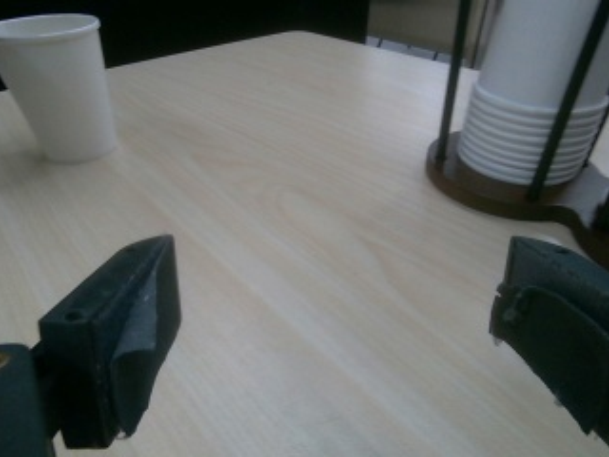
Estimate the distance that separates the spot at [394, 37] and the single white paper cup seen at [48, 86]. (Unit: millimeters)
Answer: 1714 mm
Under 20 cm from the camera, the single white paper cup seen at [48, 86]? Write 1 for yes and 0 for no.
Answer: 0
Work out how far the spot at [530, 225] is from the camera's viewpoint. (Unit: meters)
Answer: 0.240 m
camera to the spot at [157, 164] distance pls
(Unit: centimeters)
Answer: 30.3 cm
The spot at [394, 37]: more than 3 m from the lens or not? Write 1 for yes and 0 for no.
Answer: 0
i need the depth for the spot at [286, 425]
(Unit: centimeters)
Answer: 14.7 cm
